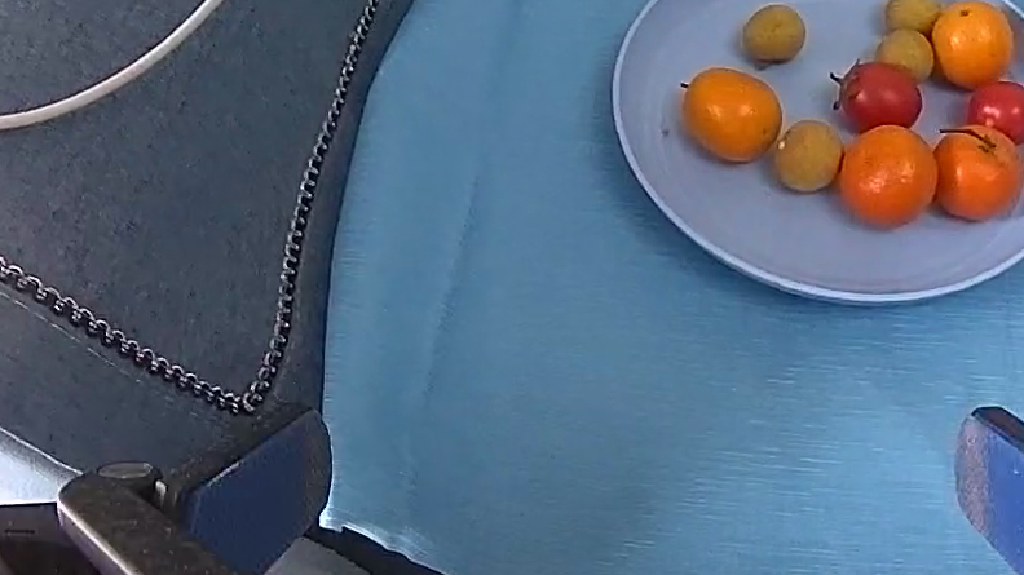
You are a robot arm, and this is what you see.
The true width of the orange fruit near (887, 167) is 3.9 centimetres.
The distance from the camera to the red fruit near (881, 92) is 38.0 centimetres.
